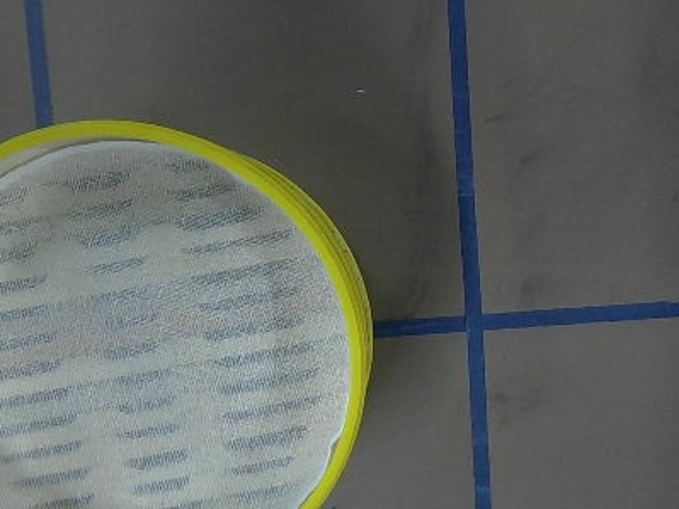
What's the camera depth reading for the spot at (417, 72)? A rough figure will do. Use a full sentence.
The range from the camera to the spot at (417, 72) is 47 centimetres.
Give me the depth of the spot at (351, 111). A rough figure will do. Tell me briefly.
The spot at (351, 111) sits 47 centimetres from the camera.
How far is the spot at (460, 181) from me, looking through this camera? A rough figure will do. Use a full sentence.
The spot at (460, 181) appears at a camera distance of 47 centimetres.
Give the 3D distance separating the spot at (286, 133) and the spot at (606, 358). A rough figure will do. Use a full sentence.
A straight line from the spot at (286, 133) to the spot at (606, 358) would be 24 centimetres long.
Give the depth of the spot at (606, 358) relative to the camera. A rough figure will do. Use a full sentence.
The distance from the camera to the spot at (606, 358) is 47 centimetres.
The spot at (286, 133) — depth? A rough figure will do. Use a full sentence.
The spot at (286, 133) lies at roughly 47 centimetres from the camera.
